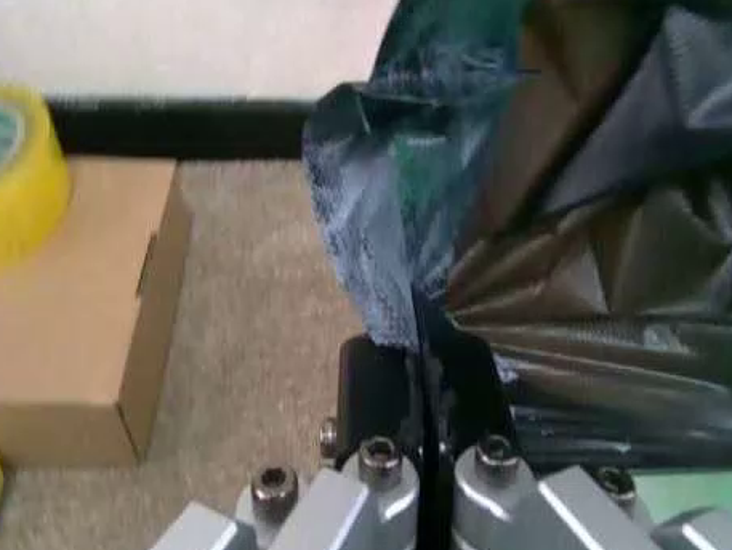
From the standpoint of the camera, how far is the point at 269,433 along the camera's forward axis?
36.0 centimetres

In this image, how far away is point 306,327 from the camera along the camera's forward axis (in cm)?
41.6

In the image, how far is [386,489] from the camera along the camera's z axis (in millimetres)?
89

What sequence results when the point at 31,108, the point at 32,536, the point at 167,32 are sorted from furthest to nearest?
the point at 167,32 → the point at 31,108 → the point at 32,536

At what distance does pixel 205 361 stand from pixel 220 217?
0.12 meters

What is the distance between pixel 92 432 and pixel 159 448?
0.152 feet

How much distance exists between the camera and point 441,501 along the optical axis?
0.314ft

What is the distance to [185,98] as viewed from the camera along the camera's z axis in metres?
0.50

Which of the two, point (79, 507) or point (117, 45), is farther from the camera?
point (117, 45)

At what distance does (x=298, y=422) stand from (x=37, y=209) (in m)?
0.21

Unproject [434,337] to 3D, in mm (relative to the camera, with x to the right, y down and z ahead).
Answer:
(16, 11, 119)

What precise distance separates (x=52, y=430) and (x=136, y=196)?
0.15m

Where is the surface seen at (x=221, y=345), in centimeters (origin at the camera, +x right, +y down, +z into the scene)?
(-11.1, 4.1, 40.0)

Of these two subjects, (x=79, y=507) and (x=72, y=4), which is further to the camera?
(x=72, y=4)

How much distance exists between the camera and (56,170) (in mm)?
380

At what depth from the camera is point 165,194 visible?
40.4cm

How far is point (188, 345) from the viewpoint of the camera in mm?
397

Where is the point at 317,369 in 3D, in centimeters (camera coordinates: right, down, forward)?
(-3.6, 5.4, 39.4)

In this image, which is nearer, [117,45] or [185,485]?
[185,485]

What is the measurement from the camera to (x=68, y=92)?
0.48 metres

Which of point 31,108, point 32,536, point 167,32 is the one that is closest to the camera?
point 32,536

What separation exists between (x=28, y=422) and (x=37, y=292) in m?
0.07

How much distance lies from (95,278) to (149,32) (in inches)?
7.64
